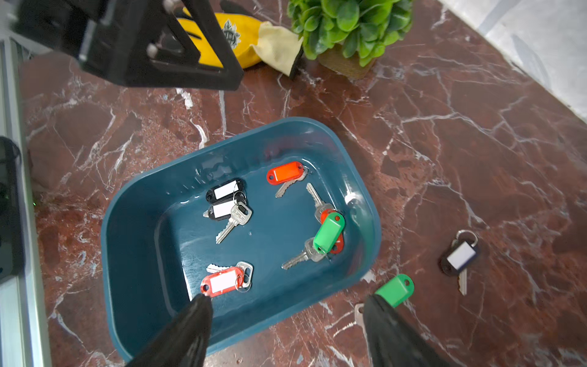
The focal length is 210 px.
Prompt: From the wrist camera's view, on which side of the gripper, right or left, could another object sit without sharing the white label seen at (222,281)'s side?
Response: right

Prompt: If the picture were reflected across its vertical centre line, is the keys seen at (233,219) then to the right or left of the black-tagged key seen at (460,255)?
Response: right

Prompt: Which has fewer pixel columns between it and the image's right edge: the keys seen at (233,219) or the black-tagged key seen at (460,255)?
Response: the black-tagged key

Prompt: Which of the gripper's sides, right or left, faces the green-tagged key seen at (395,290) from the wrist camera's view?
Response: right

Prompt: Using clock directions with 12 straight ahead, is the green-tagged key seen at (395,290) nearer 9 o'clock or 3 o'clock for someone in front of the camera facing it?
Response: 9 o'clock

